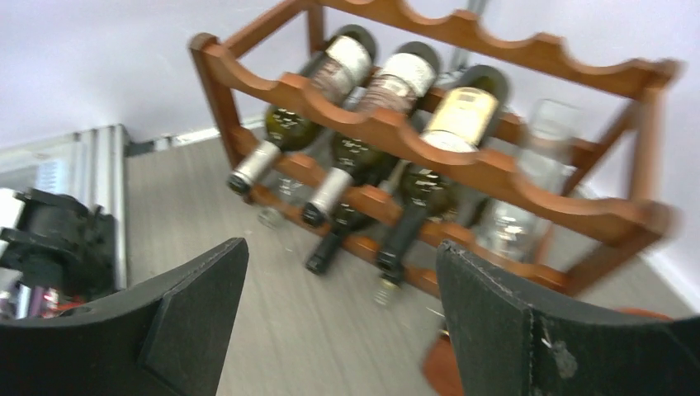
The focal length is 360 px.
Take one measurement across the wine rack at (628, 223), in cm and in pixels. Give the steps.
Physical size: about 42.6 cm
Edge pixels: (200, 78), (654, 185)
Size in pixels = sqrt((654 - 200)^2 + (185 - 78)^2) = 466 px
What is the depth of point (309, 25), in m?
0.507
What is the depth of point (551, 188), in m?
0.383
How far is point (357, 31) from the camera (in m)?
0.490
